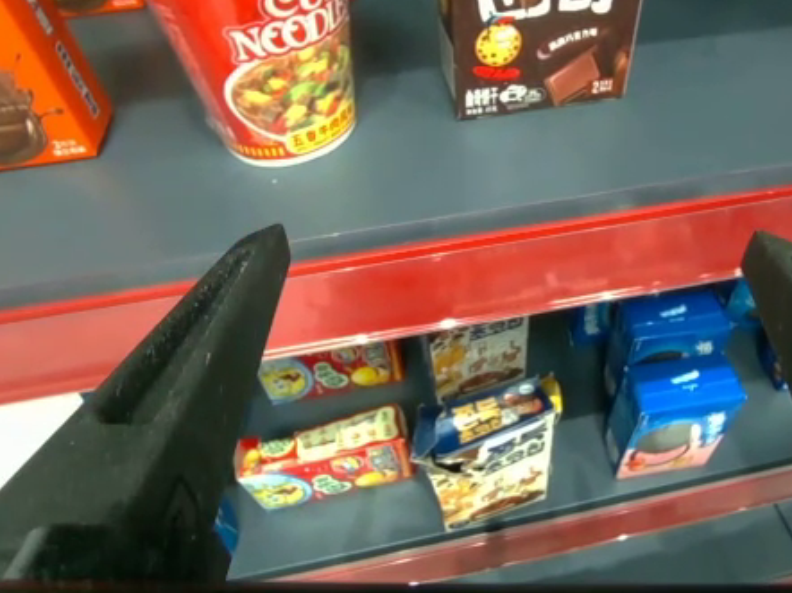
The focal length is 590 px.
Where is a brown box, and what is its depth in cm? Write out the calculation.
Location: (538, 8)
Opposite edges: (443, 35), (635, 35)
Size in the image = 635 - 443 = 192 px
Actual size: about 9.2 cm
Distance = focal length * actual size / size in the image = 590 * 9.2 / 192 = 28.3 cm
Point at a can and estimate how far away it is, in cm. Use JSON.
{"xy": [248, 6], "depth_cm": 20.5}
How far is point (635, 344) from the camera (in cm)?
55.4
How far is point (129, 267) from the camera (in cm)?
23.0
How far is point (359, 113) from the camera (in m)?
0.299
